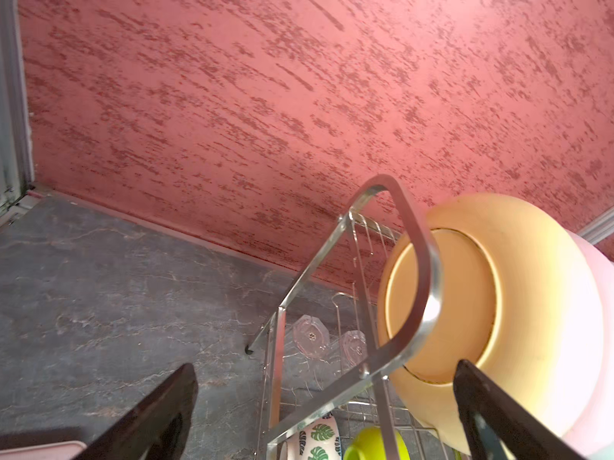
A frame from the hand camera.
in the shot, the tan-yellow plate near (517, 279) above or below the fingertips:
above
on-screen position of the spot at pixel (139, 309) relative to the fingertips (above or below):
above
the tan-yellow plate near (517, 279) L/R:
right
